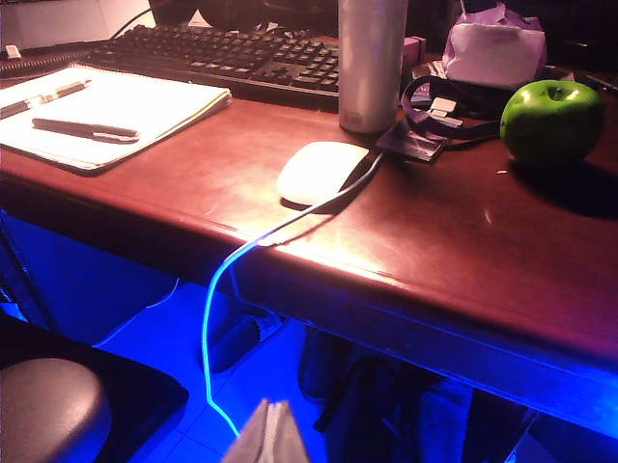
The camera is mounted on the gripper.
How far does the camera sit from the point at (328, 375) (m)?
1.16 meters
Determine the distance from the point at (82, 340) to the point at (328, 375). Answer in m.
0.67 meters
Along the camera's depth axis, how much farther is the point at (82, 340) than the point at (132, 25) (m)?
0.37 meters
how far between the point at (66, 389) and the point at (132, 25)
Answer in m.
0.74 meters
